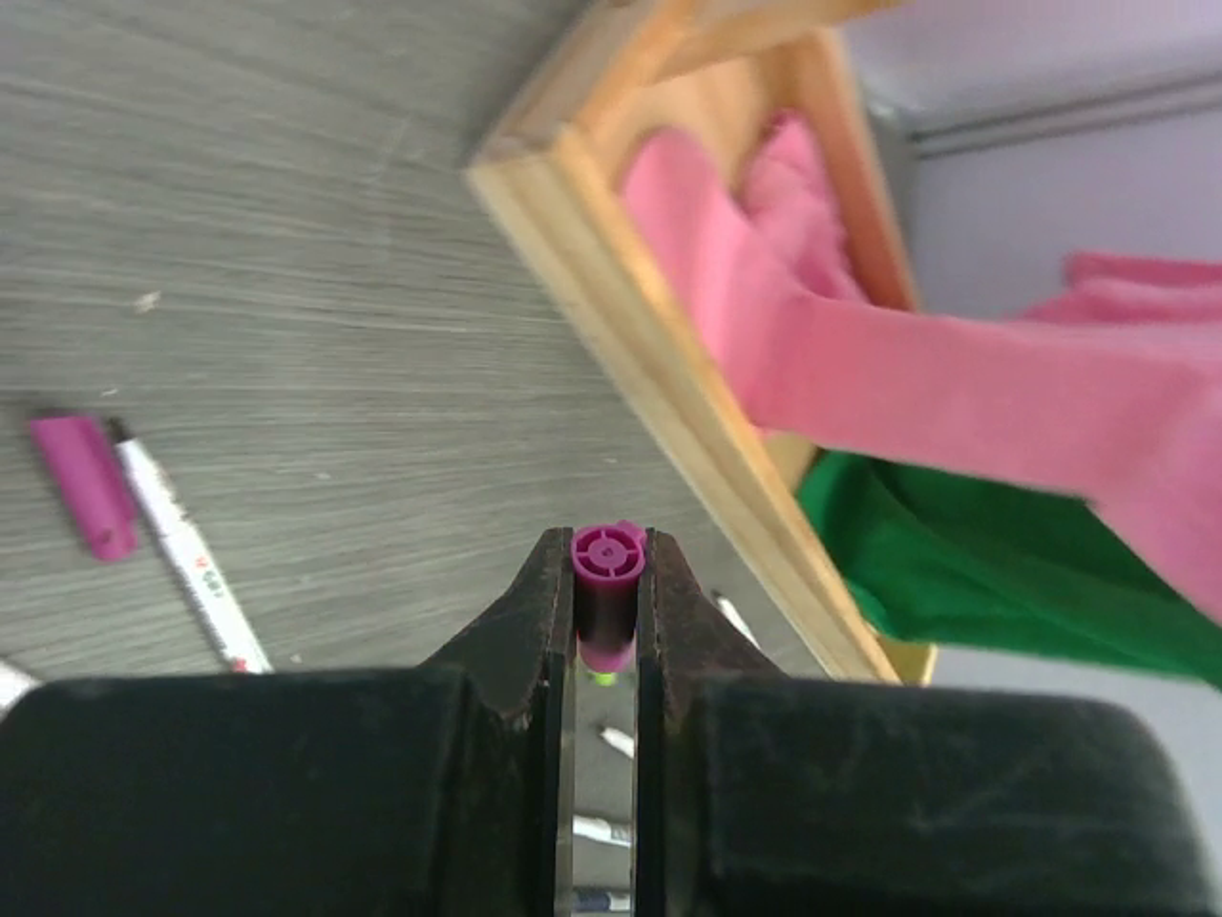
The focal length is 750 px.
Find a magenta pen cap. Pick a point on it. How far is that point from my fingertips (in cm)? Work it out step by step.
Where the fingertips would meet: at (599, 546), depth ≈ 14.9 cm
Magenta pen cap: at (79, 453), depth ≈ 19.4 cm
Ahead = object depth - fingertip depth = 19.4 - 14.9 = 4.5 cm
Right of the fingertips ≈ -13.7 cm
Down from the fingertips ≈ -1.9 cm
Total distance = sqrt(ahead^2 + right^2 + down^2) = sqrt(4.5^2 + (-13.7)^2 + (-1.9)^2) = 14.5 cm
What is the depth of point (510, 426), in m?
0.324
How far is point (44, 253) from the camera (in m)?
0.194
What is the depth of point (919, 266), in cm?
72.7
